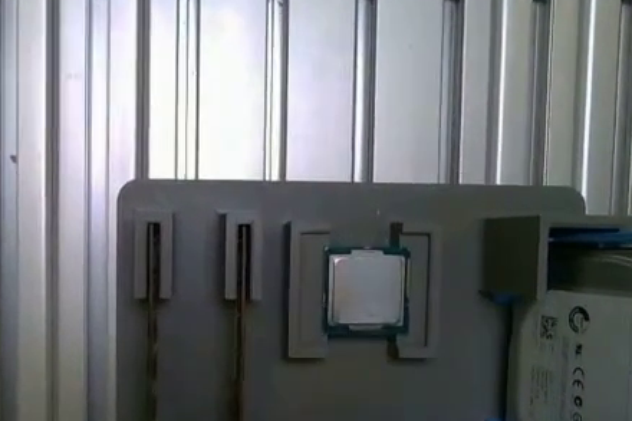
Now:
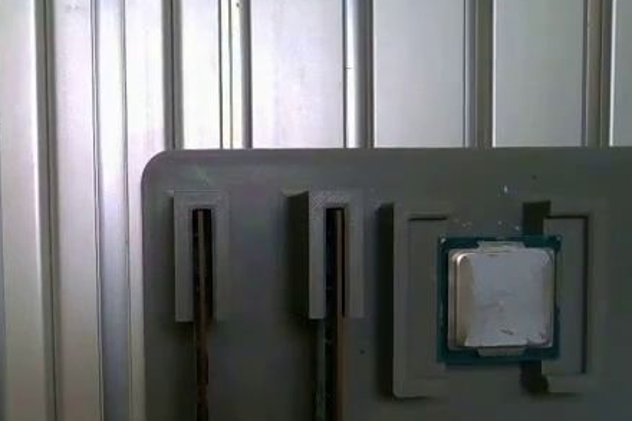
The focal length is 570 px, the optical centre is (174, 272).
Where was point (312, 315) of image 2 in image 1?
[227, 296]
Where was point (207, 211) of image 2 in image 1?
[157, 224]
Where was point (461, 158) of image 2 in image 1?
[342, 190]
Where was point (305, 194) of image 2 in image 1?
[226, 214]
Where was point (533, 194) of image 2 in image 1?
[393, 217]
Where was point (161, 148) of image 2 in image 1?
[131, 178]
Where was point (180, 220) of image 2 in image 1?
[139, 230]
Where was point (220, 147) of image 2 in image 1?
[173, 178]
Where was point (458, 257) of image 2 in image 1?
[336, 260]
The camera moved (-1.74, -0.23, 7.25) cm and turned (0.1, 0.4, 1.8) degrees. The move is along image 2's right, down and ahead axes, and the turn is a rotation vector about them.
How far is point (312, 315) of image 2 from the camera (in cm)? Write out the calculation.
In image 1: (227, 296)
Lens distortion: small
Without the rotation = (227, 296) rotated by (-0.1, -0.4, -1.8) degrees = (224, 295)
Disparity in x = 224 − 312 = -88 px
Pixels from centre = 224 − 174 = 50 px
Depth = (focal length × move right − pixels from centre × move ahead) ÷ disparity = (570 × (-1.74) − 50 × 7.25) ÷ (-88) = (-991.8 − 362.5) ÷ (-88) = -1354.3 ÷ (-88) = 15.4 cm
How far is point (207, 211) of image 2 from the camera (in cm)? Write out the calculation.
In image 1: (157, 224)
Lens distortion: small
Without the rotation = (157, 224) rotated by (-0.1, -0.4, -1.8) degrees = (152, 226)
Disparity in x = 152 − 207 = -55 px
Pixels from centre = 152 − 174 = -22 px
Depth = (focal length × move right − pixels from centre × move ahead) ÷ disparity = (570 × (-1.74) − (-22) × 7.25) ÷ (-55) = (-991.8 − (-159.5)) ÷ (-55) = -832.3 ÷ (-55) = 15.1 cm
